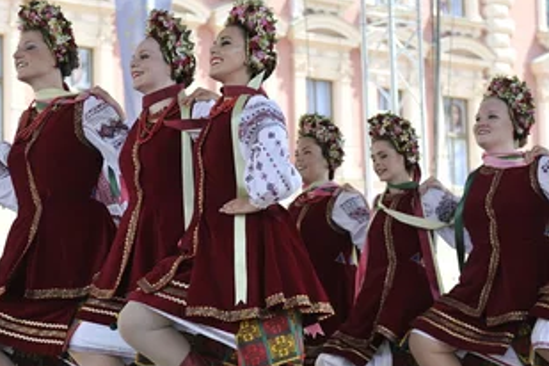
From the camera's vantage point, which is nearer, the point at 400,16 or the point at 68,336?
the point at 68,336

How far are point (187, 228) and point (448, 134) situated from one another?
20.1 metres

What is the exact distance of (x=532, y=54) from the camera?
87.0ft

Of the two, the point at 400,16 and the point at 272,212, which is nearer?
the point at 272,212

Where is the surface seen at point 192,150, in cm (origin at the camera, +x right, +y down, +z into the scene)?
(-25, -10, 526)

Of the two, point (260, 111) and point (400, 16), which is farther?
point (400, 16)

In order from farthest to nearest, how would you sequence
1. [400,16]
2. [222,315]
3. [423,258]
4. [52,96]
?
[400,16]
[423,258]
[52,96]
[222,315]

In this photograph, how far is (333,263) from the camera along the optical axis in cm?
718

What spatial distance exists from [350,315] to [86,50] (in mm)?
15241

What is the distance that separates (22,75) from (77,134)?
35 centimetres

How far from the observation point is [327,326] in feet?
23.0

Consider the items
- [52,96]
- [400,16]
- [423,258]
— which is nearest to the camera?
[52,96]

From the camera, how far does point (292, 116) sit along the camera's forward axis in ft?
77.0

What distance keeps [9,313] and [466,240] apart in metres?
2.07

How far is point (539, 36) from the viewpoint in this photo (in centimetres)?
2650

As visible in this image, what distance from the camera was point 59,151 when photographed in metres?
5.63

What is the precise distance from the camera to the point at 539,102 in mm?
26246

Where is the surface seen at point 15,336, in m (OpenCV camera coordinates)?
(-0.83, 0.49, 5.42)

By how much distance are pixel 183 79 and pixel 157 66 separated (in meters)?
0.10

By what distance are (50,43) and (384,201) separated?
1728 millimetres

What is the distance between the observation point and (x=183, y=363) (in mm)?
4979

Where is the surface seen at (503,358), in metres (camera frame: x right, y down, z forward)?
(0.88, 0.67, 6.49)

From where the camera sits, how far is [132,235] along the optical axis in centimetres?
523
